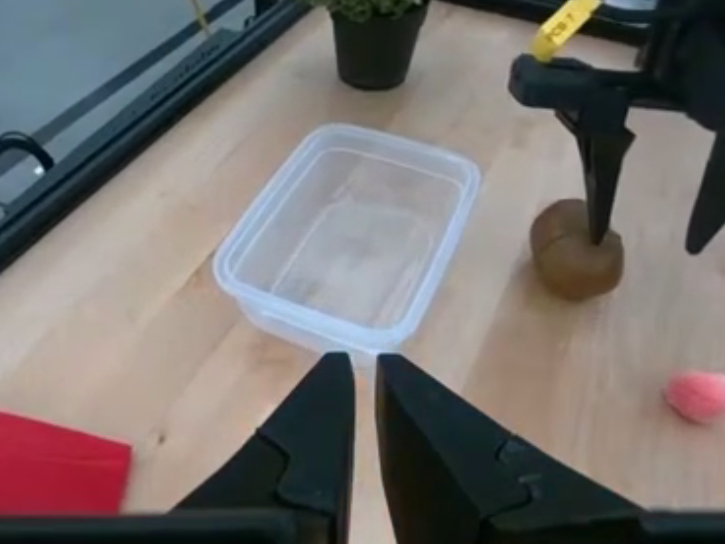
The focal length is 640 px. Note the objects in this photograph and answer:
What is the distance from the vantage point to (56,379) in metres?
0.350

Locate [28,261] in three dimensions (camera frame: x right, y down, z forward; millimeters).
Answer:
(-223, -7, 407)

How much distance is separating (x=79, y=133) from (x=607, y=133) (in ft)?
6.559

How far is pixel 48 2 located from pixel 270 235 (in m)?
2.776

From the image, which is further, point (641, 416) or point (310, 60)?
point (310, 60)

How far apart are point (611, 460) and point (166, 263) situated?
29.1 centimetres

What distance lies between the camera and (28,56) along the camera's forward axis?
2298 millimetres

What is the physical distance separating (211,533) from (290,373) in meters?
0.337

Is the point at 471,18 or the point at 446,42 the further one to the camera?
the point at 471,18

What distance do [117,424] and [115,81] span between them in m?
2.175

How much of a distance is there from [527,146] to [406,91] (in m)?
0.123

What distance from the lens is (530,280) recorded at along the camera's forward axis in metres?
0.432

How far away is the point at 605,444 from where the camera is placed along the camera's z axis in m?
0.352

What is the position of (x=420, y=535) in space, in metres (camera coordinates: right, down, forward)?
(0.007, 0.033, 0.080)

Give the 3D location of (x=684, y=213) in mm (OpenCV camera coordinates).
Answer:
(237, -43, 491)

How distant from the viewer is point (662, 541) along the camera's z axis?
0.118 ft

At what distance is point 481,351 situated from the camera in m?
0.388

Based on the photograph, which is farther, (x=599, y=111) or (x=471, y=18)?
(x=471, y=18)

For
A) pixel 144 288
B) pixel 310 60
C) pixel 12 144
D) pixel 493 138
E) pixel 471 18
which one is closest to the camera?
pixel 144 288

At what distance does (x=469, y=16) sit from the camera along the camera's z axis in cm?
70.3

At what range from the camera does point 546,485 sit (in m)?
0.064

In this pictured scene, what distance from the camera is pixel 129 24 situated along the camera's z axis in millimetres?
2512

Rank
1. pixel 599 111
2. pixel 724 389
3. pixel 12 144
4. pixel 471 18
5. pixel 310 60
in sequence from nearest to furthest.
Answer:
1. pixel 599 111
2. pixel 724 389
3. pixel 310 60
4. pixel 471 18
5. pixel 12 144
